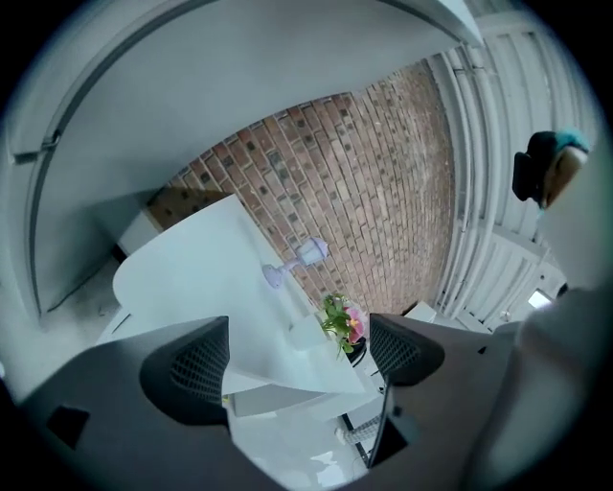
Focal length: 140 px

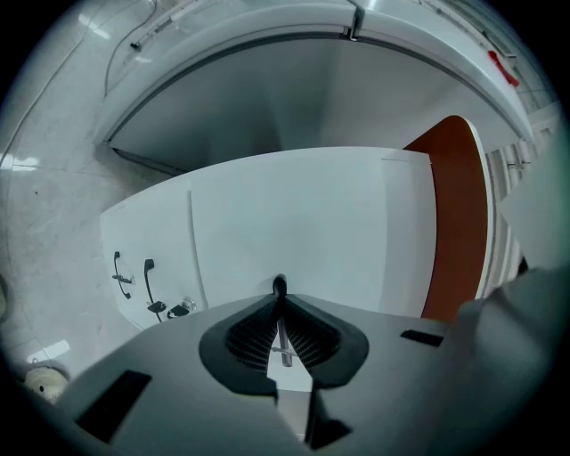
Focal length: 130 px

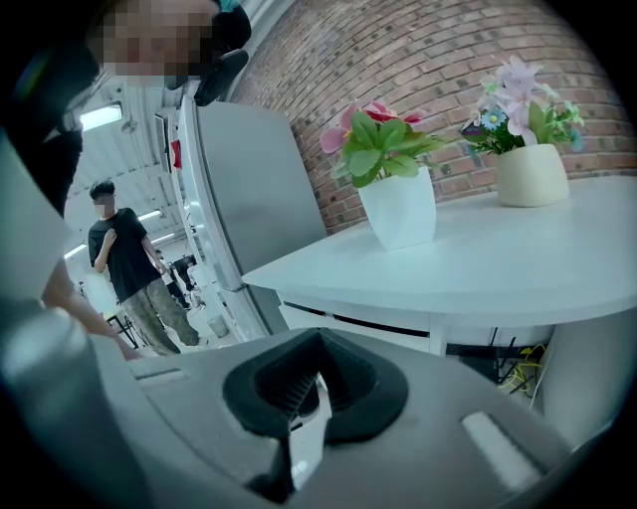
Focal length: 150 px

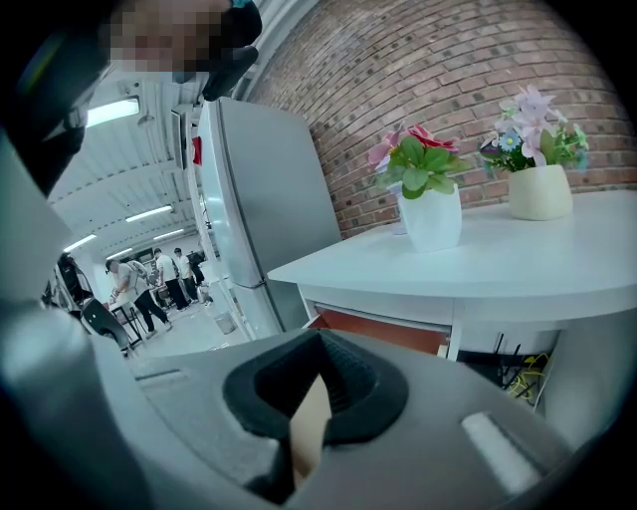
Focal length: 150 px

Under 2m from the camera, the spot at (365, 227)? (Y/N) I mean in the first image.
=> Y.
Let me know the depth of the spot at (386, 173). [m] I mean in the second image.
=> About 0.101m.
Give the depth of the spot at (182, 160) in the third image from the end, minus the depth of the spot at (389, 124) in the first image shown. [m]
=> -0.153m.
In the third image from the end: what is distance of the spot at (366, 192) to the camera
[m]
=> About 0.104m.
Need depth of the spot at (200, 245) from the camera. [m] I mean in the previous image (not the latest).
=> About 0.727m.
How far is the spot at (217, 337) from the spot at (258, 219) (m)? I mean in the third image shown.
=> About 1.882m.
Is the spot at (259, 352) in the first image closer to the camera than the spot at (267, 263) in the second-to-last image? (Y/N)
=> Y.
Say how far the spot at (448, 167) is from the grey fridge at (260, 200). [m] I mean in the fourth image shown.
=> About 0.565m.
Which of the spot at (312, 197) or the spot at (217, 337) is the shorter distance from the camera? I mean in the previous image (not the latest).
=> The spot at (312, 197).
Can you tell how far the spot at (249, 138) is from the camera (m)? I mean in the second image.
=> About 0.399m.
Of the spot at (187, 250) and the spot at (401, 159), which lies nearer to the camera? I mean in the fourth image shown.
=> The spot at (401, 159).
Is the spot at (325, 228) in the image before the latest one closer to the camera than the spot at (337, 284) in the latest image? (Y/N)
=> N.
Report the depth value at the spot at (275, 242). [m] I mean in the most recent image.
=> About 0.563m.
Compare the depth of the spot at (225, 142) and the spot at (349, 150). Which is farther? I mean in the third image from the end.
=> The spot at (225, 142).
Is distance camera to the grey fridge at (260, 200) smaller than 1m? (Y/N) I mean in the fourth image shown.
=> Y.
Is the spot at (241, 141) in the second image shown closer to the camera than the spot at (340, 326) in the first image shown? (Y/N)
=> N.
